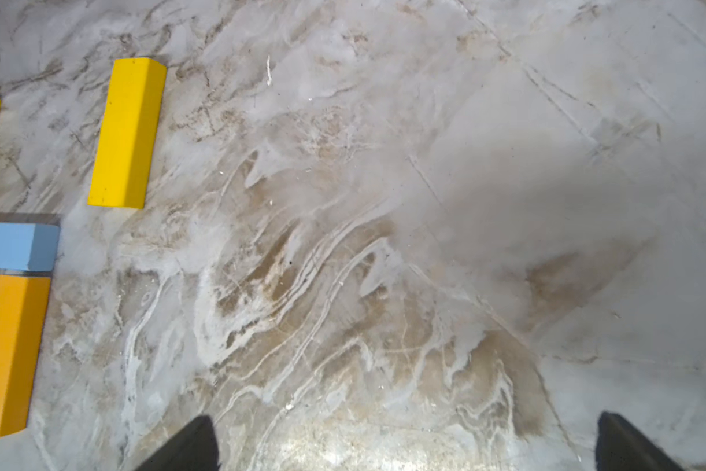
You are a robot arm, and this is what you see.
What's the approach distance from the fingertips to the orange block seen at (8, 356)? A rough figure will do. Say it as you would aloud.
One hundred fourteen millimetres.
State the lateral offset of the orange block seen at (8, 356) with respect to the gripper tips. A rough figure will do. Say it as you would aloud.
Two hundred fifty millimetres left.
I'd like the distance from the camera to the blue block seen at (13, 247). A rough figure will do. Say it as you would aloud.
Two hundred fifty-two millimetres.
Does the end effector need a leftward or rightward shift to align with the blue block seen at (13, 247)?
Left.
